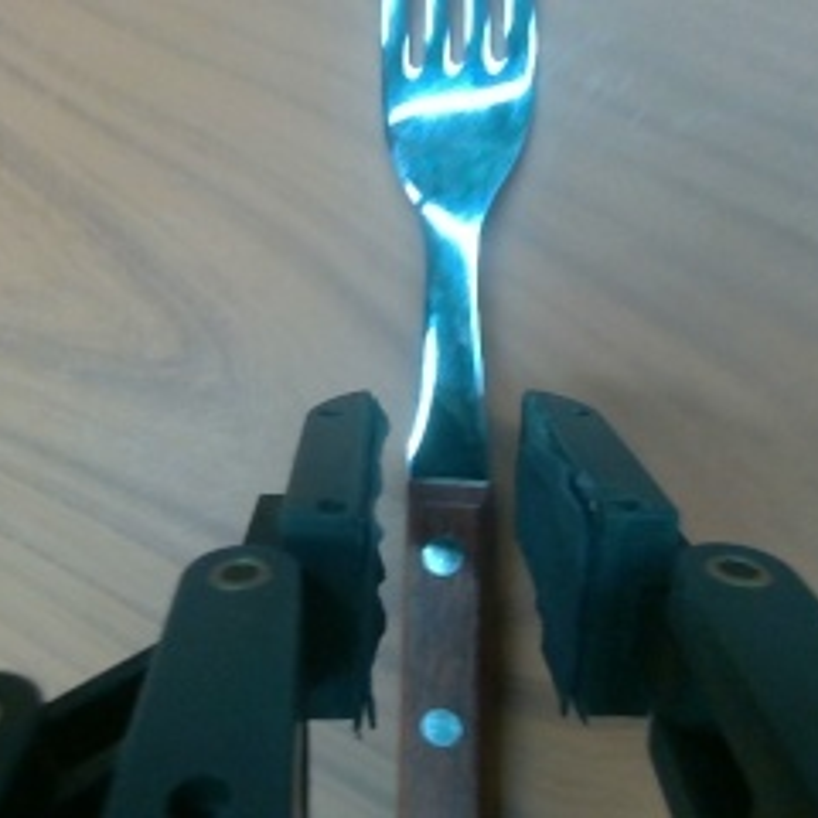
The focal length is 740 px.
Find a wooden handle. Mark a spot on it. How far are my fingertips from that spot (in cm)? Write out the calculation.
Where the fingertips would meet: pixel (442, 452), depth ≈ 11.2 cm
Wooden handle: pixel (448, 553), depth ≈ 9.7 cm
Ahead = object depth - fingertip depth = 9.7 - 11.2 = -1.5 cm
Right of the fingertips ≈ 0.0 cm
Down from the fingertips ≈ 1.2 cm
Total distance = √(ahead² + right² + down²) = √((-1.5)² + 0.0² + 1.2²) = 1.9 cm
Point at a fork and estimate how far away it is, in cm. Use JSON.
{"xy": [458, 93], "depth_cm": 11.6}
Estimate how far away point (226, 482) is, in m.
0.131
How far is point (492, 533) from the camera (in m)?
0.099
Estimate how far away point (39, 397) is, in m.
0.139
